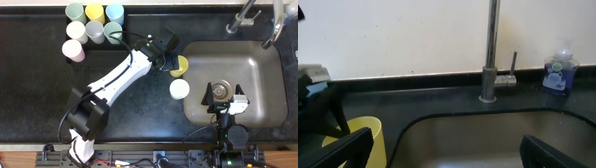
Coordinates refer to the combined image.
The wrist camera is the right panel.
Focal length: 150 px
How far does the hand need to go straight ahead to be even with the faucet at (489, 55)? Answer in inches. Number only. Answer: 11.9
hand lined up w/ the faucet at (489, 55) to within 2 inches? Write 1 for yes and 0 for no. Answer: 0
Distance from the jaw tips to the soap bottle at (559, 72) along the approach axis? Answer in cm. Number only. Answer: 31.4
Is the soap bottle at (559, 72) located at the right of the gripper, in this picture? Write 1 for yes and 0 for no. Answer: 1
